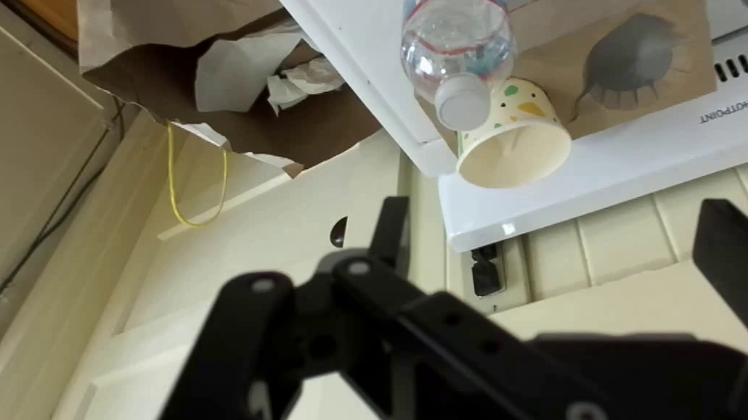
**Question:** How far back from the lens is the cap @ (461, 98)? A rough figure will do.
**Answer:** Approx. 9 in.

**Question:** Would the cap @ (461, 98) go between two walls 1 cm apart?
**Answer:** No.

